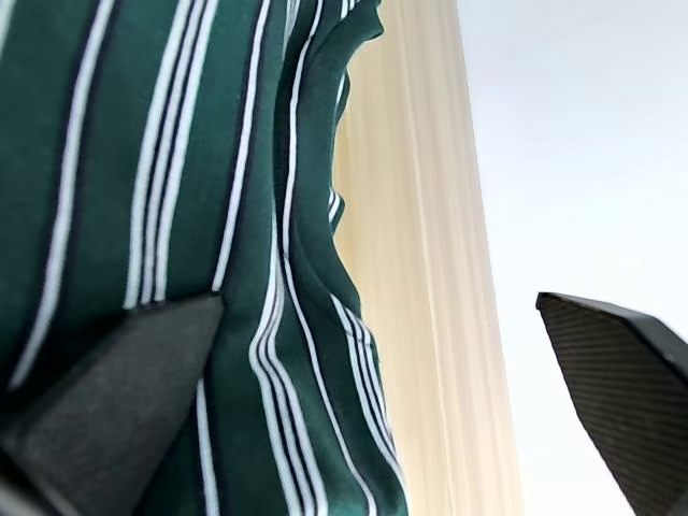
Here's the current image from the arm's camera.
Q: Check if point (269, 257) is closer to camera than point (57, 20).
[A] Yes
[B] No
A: [B]
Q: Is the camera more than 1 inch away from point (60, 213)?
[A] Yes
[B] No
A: [A]
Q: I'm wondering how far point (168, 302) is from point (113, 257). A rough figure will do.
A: 1 inch
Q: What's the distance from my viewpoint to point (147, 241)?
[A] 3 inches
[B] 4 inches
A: [A]
